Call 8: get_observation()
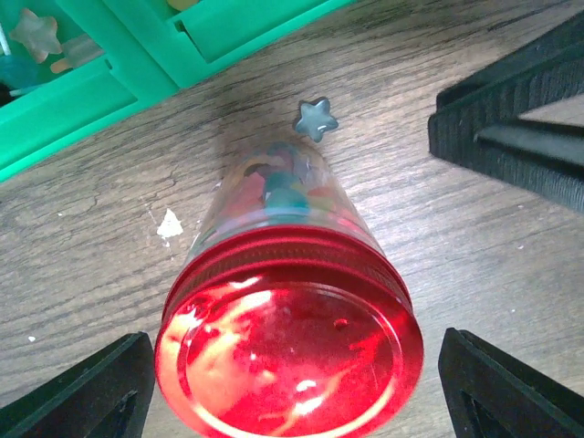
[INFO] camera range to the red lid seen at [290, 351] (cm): 8.0
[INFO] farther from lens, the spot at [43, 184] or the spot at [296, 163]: spot at [43, 184]
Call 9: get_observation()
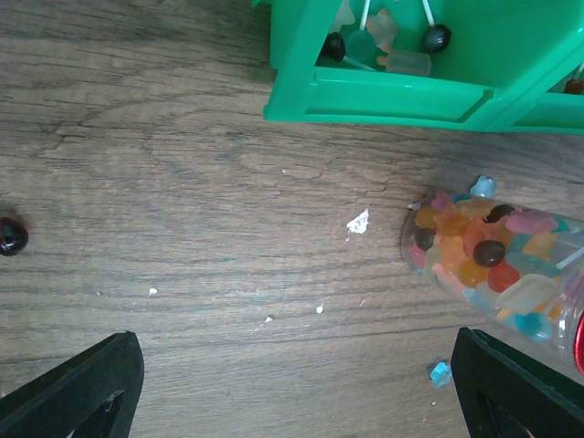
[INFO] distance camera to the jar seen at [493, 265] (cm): 17.5
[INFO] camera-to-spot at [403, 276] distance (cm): 24.6
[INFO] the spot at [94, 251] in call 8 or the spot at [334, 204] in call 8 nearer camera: spot at [334, 204] in call 8
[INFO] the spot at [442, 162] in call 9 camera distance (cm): 23.1
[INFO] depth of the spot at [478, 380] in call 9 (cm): 8.2
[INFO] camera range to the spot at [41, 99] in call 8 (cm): 13.3
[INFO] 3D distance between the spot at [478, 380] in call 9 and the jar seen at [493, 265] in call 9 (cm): 11.0
